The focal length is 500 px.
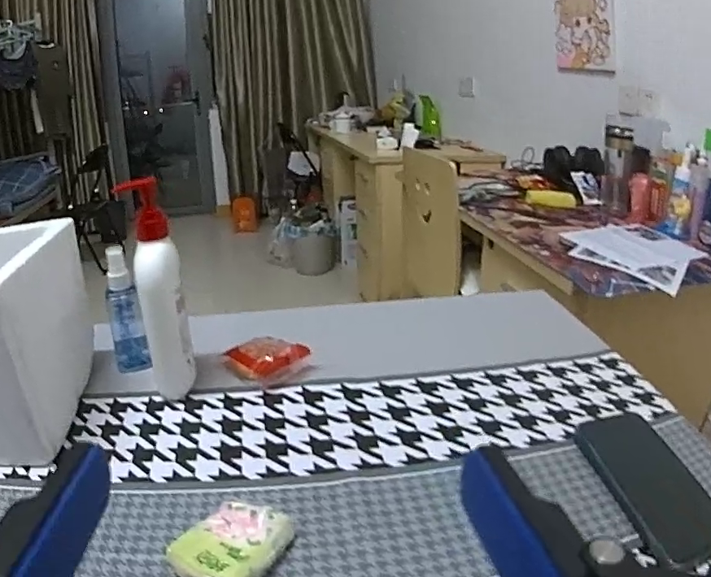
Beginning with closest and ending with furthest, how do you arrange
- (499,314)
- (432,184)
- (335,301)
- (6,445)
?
(6,445)
(499,314)
(432,184)
(335,301)

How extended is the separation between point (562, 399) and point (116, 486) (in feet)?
1.30

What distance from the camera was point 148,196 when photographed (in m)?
0.39

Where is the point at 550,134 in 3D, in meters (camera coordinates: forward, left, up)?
(1.633, -0.708, 0.549)

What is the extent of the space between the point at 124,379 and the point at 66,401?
8.4 centimetres

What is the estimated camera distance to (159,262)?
0.39 m

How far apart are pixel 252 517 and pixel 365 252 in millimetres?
1939

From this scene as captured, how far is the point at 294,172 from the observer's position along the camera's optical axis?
10.547 ft

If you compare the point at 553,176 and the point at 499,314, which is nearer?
the point at 499,314

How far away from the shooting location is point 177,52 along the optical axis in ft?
11.43

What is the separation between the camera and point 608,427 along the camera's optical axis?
14.81 inches

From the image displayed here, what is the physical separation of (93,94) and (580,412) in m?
3.94

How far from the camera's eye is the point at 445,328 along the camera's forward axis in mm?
568

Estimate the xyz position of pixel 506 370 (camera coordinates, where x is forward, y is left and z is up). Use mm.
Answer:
(488, -155, -81)

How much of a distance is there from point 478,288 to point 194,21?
344.5cm

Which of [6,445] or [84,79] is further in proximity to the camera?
[84,79]

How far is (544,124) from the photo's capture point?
165.6cm

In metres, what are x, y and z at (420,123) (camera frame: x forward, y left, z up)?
(2.716, -0.384, 0.935)

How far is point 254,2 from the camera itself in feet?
10.81

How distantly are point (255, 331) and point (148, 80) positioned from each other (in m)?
3.74

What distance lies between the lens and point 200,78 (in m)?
3.60

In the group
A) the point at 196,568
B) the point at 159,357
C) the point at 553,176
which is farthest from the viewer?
the point at 553,176

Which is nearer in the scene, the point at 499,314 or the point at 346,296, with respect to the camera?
the point at 499,314
